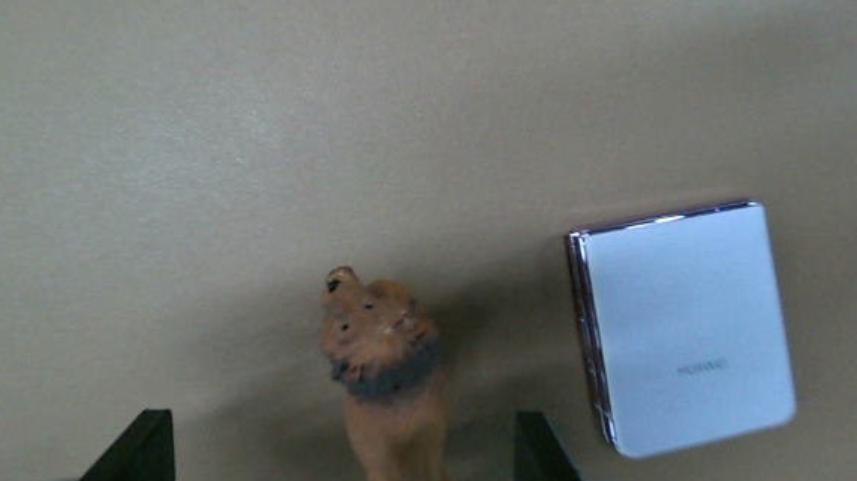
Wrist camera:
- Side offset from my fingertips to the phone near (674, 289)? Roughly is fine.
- Right: 4 in.
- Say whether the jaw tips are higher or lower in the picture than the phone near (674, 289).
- Lower.
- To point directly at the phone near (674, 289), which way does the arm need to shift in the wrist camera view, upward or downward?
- Up.
